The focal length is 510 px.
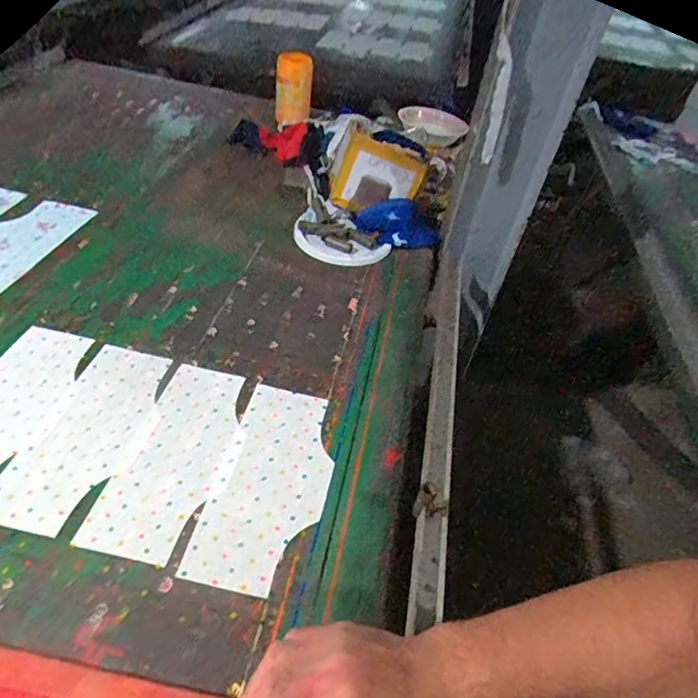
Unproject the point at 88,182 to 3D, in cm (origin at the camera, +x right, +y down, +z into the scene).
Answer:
(-58.7, -37.5, 115.6)

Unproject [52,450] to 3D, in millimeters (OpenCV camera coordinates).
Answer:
(-367, 126, 634)

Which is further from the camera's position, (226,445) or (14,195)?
(14,195)

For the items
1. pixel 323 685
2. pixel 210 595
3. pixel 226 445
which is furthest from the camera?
pixel 226 445

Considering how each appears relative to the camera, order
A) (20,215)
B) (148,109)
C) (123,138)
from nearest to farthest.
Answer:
1. (20,215)
2. (123,138)
3. (148,109)

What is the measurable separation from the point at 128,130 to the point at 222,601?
1244mm

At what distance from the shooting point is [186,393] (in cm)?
72.5

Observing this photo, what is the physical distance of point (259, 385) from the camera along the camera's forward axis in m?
0.753

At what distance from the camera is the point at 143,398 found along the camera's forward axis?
712 millimetres

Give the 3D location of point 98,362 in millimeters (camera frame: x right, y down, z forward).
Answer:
(-363, 20, 742)

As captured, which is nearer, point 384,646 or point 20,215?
point 384,646

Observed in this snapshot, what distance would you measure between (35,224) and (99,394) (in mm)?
486

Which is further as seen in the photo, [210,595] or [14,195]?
[14,195]

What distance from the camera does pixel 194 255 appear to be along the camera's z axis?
37.68 inches

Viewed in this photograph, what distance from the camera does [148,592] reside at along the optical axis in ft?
1.739

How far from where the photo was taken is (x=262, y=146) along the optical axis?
4.175 ft

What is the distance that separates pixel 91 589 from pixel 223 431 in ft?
0.764

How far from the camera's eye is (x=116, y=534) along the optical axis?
0.569 m

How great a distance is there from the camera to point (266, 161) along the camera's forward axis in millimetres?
1266

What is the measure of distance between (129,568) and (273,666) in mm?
243

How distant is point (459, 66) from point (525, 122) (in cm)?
146.1

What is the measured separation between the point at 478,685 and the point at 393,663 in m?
0.065

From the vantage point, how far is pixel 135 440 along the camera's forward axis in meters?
0.662
